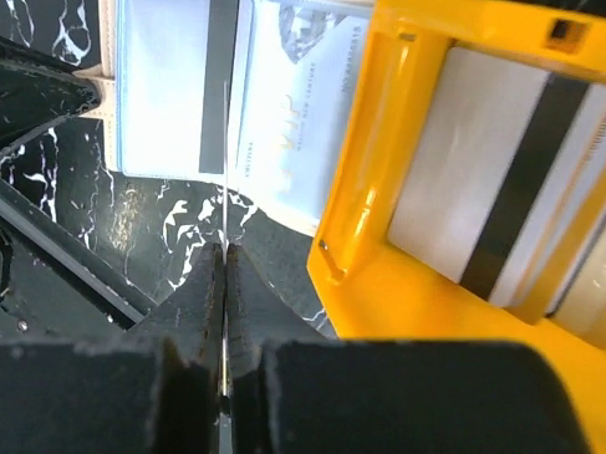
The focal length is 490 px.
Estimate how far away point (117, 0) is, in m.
0.202
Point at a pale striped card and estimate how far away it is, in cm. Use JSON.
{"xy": [172, 77], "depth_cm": 23.1}
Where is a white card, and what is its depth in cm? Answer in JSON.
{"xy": [290, 139], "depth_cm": 21.5}
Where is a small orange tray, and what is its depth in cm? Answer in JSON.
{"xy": [358, 152], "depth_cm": 18.2}
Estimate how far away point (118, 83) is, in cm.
22.3
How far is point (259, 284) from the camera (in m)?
0.108
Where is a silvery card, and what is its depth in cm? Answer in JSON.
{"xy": [452, 189], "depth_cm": 18.7}
